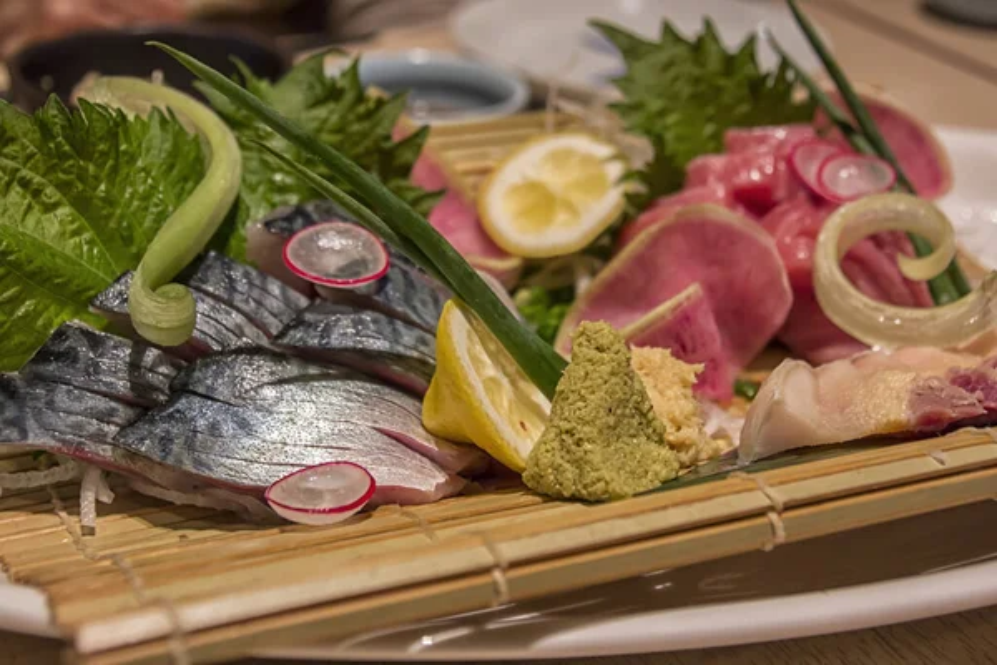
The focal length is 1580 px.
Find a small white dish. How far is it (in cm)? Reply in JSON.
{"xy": [442, 85], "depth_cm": 61.9}
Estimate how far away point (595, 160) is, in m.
0.479
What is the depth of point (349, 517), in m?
0.348
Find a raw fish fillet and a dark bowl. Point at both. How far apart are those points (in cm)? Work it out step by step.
Raw fish fillet: at (278, 449), depth ≈ 35.0 cm
Dark bowl: at (132, 60), depth ≈ 57.5 cm
Offset in the image plane ≈ 15.0 cm
Depth offset = 57.5 - 35.0 = 22.5 cm
Distance = √(offset in the image plane² + depth offset²) = √(15.0² + 22.5²) = 27.0 cm
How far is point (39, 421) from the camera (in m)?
0.350
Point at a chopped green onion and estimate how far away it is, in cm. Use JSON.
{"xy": [401, 228], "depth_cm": 35.4}
